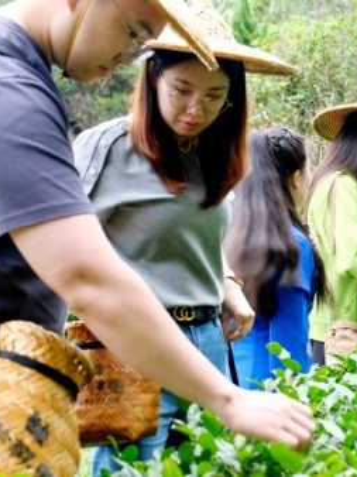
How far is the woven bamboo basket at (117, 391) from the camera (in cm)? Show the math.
Edges: (83, 323), (83, 446)
Actual span: about 30.9 cm
Apparent span = 446 - 323 = 123 px
Focal length: about 960 px
Depth = focal length * actual span / apparent span = 960 * 30.9 / 123 = 241.2 cm
